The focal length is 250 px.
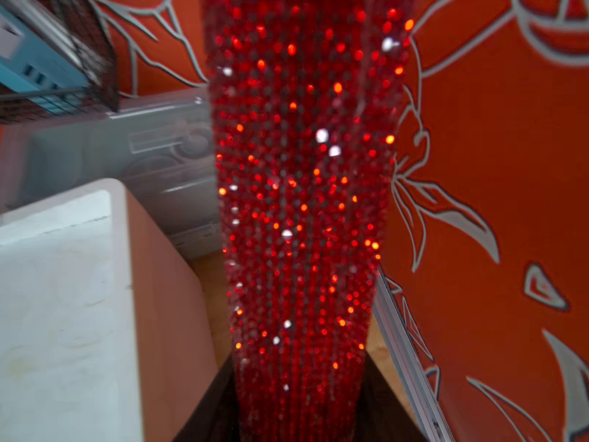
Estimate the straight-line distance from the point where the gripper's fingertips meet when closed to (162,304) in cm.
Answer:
21.3

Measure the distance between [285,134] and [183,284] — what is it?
0.36 m

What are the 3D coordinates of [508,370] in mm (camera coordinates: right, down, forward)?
(266, 173, 305)

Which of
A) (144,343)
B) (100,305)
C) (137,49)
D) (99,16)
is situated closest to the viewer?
(144,343)

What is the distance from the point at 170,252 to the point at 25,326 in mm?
146

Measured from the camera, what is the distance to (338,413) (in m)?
0.07

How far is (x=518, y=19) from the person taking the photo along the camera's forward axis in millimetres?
208

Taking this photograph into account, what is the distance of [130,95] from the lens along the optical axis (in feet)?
1.40

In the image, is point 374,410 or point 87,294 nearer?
point 374,410

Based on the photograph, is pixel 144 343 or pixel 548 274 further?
pixel 548 274

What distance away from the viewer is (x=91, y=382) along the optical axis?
194mm

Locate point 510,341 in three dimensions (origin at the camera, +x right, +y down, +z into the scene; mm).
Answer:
(259, 134, 293)

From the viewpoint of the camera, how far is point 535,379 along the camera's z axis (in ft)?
0.90

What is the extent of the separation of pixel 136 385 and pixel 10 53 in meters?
0.31

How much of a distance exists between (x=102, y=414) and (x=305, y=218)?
9.25 inches

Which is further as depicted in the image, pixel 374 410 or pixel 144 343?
pixel 144 343

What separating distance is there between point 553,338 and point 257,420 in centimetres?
33.0

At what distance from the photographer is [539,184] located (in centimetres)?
22.4

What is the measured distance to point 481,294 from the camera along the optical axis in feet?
1.04

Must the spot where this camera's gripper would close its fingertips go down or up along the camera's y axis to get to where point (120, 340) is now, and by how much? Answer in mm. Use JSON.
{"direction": "down", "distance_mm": 33}

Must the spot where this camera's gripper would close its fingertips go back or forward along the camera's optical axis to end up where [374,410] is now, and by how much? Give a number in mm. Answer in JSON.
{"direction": "back", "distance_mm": 37}

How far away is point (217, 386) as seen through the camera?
63 millimetres

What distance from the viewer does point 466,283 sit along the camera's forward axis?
0.34 meters

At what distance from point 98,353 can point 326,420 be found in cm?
22.3

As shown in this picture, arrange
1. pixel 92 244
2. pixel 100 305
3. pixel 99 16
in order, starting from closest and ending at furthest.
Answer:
1. pixel 100 305
2. pixel 92 244
3. pixel 99 16

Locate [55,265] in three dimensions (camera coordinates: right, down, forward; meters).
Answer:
(-0.220, 0.038, 0.233)

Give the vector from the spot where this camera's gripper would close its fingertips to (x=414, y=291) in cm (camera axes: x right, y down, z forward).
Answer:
(21.8, 7.1, 35.6)
